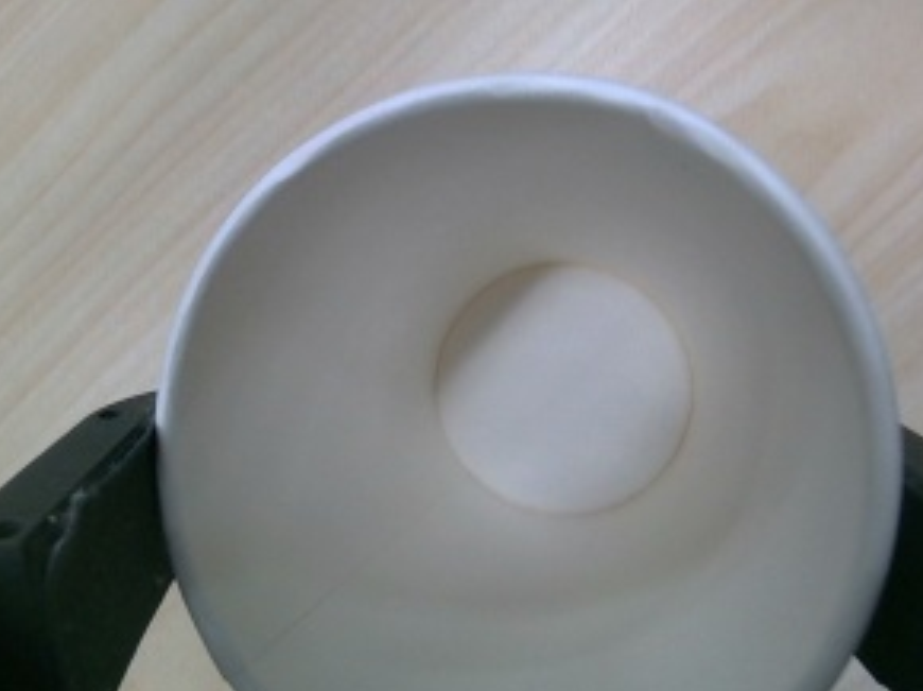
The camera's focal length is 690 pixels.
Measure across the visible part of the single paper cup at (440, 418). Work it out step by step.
True size ≈ 7.7 cm
Edge pixels: (160, 418), (895, 418)
Size in pixels = 895 - 160 = 735 px
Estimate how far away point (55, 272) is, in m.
0.182
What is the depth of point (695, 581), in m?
0.089
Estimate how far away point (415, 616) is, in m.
0.098
